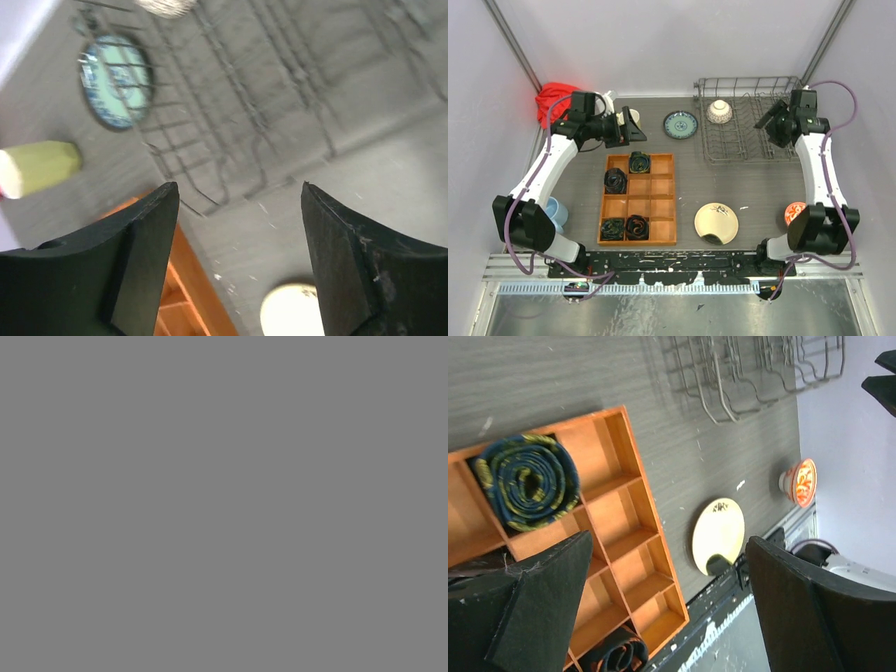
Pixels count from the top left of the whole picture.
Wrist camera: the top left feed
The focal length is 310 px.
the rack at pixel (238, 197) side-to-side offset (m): left 0.004
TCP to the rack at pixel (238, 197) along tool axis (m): 0.141
